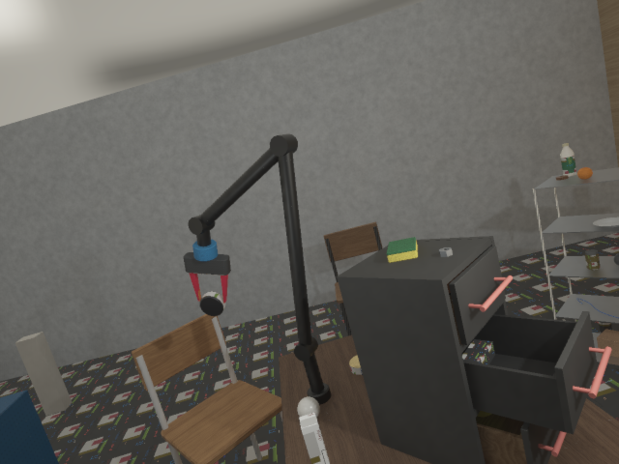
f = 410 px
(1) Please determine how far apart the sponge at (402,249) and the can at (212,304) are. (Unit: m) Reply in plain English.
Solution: The distance from the sponge at (402,249) to the can at (212,304) is 0.72 m.
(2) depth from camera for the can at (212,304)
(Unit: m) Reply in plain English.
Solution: The distance between the lens and the can at (212,304) is 1.38 m.
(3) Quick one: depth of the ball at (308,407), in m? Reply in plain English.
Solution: The camera is separated from the ball at (308,407) by 1.18 m.
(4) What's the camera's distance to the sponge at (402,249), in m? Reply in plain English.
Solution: Seen from the camera, the sponge at (402,249) lies at a depth of 0.95 m.
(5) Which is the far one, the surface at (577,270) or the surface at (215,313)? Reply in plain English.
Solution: Seen from the camera, of the surface at (577,270) and the surface at (215,313) the further one is the surface at (577,270).
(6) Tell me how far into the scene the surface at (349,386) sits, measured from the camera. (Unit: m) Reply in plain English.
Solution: In camera coordinates, the surface at (349,386) has a depth of 1.33 m.
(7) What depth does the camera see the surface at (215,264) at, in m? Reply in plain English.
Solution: The depth of the surface at (215,264) is 1.30 m.
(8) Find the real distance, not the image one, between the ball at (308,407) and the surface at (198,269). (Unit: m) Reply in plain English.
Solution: The ball at (308,407) and the surface at (198,269) sit about 0.54 m from each other.
